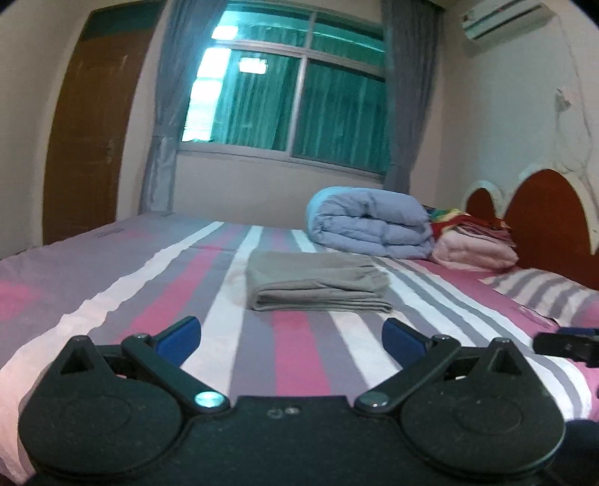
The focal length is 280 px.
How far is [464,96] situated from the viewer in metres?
1.665

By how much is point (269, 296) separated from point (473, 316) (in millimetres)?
474

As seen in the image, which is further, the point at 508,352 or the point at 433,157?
the point at 433,157

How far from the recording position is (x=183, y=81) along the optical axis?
1422mm

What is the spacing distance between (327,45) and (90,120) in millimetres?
1840

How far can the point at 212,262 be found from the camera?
2.391ft

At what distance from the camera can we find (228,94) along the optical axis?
5.602ft

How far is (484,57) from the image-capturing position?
1354 mm

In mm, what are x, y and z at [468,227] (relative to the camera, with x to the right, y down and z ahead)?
(762, -137, 1132)

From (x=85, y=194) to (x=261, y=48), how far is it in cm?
162.1

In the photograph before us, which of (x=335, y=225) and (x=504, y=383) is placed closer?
(x=504, y=383)

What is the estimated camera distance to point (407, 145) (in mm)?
1910

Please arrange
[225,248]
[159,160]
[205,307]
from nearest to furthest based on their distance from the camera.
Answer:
[205,307], [225,248], [159,160]

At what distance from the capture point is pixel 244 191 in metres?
1.787

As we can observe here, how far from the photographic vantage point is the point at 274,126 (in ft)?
5.990

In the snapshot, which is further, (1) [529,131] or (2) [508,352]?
(1) [529,131]

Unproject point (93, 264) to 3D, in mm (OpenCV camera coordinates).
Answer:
(-513, 18, 562)

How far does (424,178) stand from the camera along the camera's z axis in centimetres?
206.9

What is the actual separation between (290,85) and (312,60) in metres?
0.287

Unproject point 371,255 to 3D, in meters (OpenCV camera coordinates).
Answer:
(0.278, -0.008, 1.109)

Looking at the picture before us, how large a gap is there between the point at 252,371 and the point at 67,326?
11.45 inches

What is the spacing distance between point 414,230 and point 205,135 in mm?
1472

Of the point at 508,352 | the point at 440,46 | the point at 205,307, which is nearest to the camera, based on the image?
the point at 508,352
